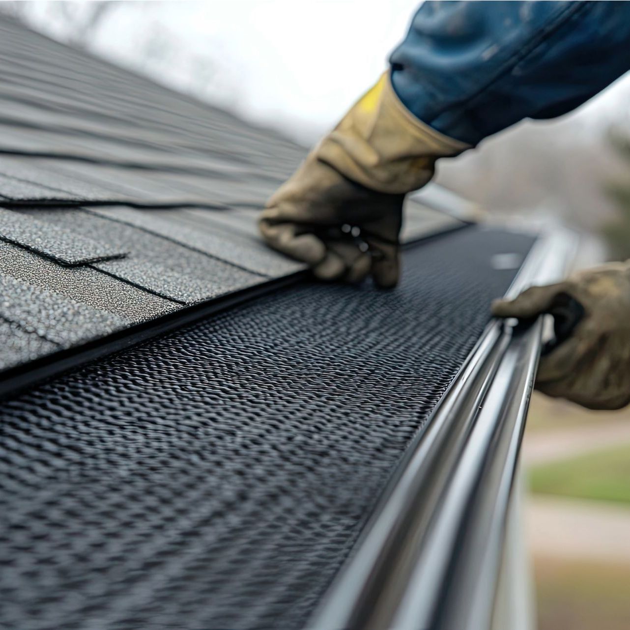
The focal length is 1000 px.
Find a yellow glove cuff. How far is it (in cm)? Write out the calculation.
Position in the image: (385, 144)
Opposite edges: (328, 134), (468, 148)
Size in pixels = sqrt((468 - 328)^2 + (148 - 134)^2) = 141 px
Physical size: about 12.5 cm
Depth = focal length * physical size / size in pixels = 1000 * 12.5 / 141 = 88.7 cm
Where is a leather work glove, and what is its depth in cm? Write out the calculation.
Position in the image: (355, 190)
Opposite edges: (306, 262), (410, 114)
Size in pixels = sqrt((410 - 306)^2 + (262 - 114)^2) = 181 px
Physical size: about 17.3 cm
Depth = focal length * physical size / size in pixels = 1000 * 17.3 / 181 = 95.6 cm
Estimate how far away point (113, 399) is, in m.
0.615
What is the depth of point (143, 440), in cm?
58.5
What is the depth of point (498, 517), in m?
0.546
